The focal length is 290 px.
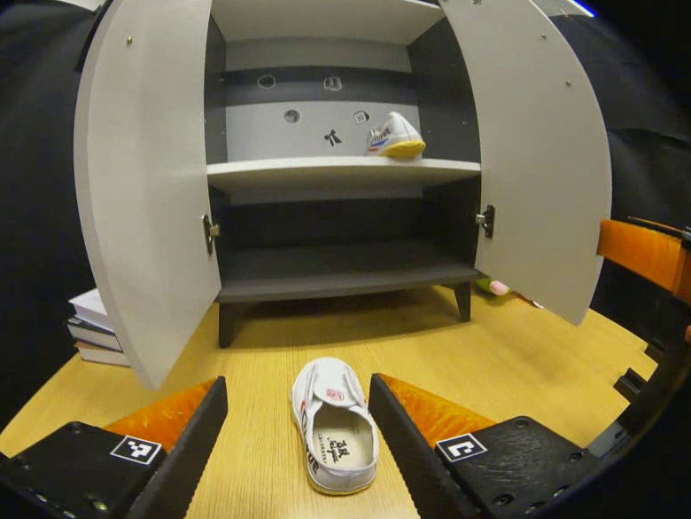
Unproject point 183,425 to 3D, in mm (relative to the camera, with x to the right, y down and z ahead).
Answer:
(-63, 78, 83)

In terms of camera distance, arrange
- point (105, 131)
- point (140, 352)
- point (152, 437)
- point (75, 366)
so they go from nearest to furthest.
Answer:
point (152, 437) → point (105, 131) → point (140, 352) → point (75, 366)

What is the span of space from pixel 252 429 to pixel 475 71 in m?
0.687

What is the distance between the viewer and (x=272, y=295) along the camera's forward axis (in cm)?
39.1

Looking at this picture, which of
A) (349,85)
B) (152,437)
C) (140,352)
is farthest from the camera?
(349,85)

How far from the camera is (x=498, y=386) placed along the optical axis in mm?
328

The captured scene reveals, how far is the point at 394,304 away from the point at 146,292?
490mm

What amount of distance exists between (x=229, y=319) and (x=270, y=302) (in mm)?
171

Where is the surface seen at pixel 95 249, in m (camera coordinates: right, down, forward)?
(-0.153, -0.007, 0.124)

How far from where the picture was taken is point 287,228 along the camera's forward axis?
0.630 meters

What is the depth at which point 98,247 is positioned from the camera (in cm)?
12.4

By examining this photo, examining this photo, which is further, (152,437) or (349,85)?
(349,85)

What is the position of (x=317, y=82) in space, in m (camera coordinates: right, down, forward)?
(-0.049, -0.482, 0.558)

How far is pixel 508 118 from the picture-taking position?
319 millimetres

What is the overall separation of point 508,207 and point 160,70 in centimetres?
48.3

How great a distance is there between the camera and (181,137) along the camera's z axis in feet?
0.832

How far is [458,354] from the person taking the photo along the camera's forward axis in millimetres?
412

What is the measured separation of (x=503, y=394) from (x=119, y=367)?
1.980 ft

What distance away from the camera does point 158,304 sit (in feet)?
0.651

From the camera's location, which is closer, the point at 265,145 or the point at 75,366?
the point at 75,366

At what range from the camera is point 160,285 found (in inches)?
8.16

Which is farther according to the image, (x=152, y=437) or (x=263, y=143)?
(x=263, y=143)

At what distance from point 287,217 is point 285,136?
224 millimetres
